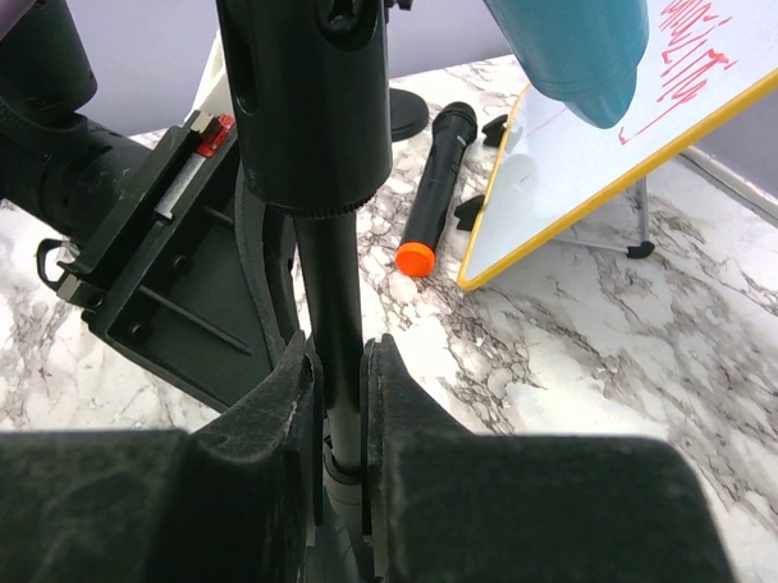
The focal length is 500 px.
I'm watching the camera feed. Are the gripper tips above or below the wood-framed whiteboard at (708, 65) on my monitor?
The gripper tips appear below the wood-framed whiteboard at (708, 65) in the photo.
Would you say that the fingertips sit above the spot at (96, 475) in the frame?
Yes.
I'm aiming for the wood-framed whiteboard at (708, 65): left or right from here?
For the wood-framed whiteboard, it's right.
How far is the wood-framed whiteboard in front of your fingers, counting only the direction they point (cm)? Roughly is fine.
18 cm in the pointing direction.
